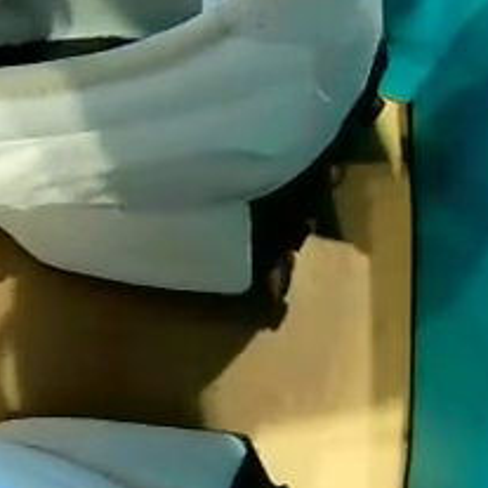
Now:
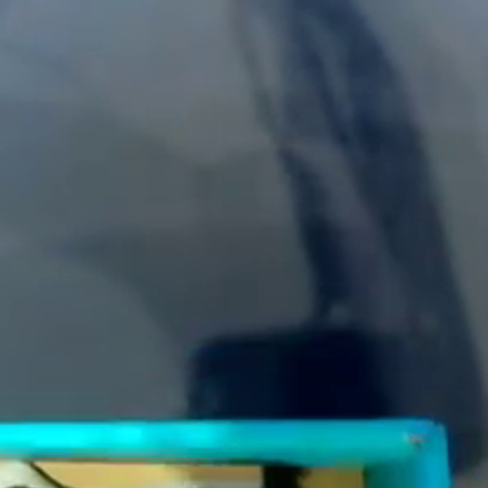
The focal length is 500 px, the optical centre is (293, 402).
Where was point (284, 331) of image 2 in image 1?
out of view
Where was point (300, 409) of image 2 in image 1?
hidden
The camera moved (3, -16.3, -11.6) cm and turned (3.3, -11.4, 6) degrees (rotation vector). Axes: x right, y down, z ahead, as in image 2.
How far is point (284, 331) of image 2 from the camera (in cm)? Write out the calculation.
In image 1: out of view, so can't triangulate
Estimated depth: about 31.2 cm
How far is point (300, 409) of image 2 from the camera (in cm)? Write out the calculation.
In image 1: hidden, so can't triangulate
Estimated depth: about 30.6 cm
